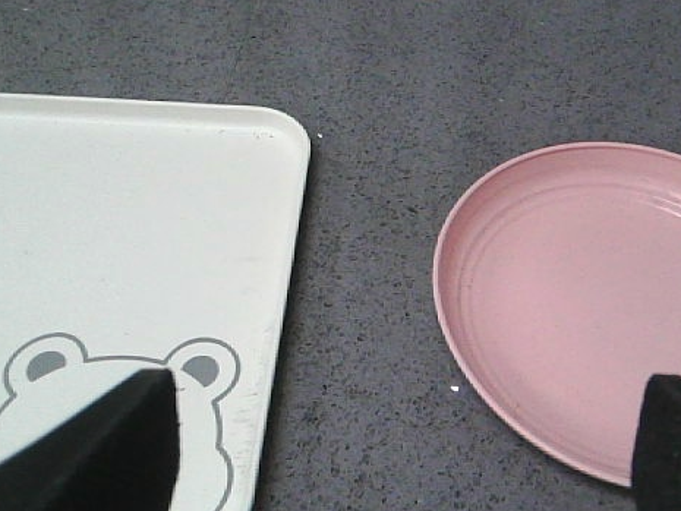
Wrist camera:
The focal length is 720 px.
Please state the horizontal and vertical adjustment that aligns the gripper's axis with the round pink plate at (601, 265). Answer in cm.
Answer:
Shift 10.0 cm right and 7.7 cm down.
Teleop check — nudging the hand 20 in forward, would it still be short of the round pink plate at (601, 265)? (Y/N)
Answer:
N
